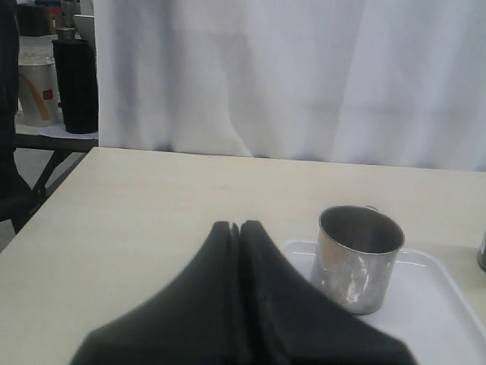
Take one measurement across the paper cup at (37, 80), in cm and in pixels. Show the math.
True span: about 14.5 cm
Edges: (36, 55), (40, 126)
Apparent span = sqrt((40 - 36)^2 + (126 - 55)^2) = 71 px
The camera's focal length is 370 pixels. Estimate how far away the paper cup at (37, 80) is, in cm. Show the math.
Depth = focal length * true span / apparent span = 370 * 14.5 / 71 = 75.6 cm
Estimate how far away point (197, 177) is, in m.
0.624
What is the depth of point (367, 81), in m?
0.640
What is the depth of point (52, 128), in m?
0.788
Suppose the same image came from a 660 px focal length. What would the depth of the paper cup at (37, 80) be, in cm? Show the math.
Depth = focal length * true span / apparent span = 660 * 14.5 / 71 = 134.8 cm
